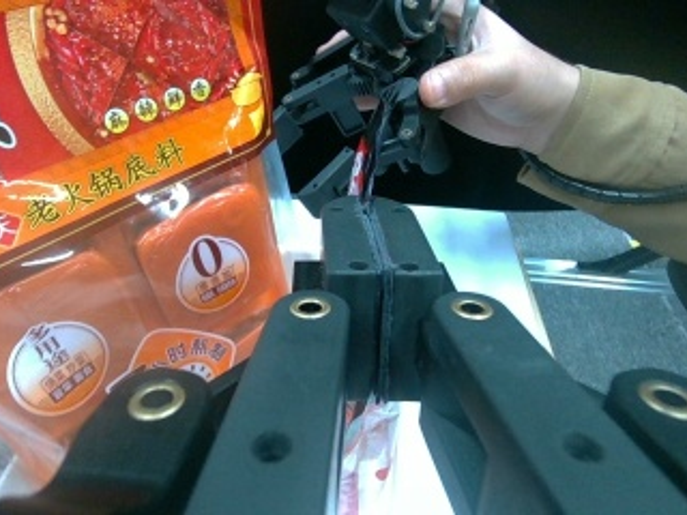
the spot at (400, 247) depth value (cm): 9.7
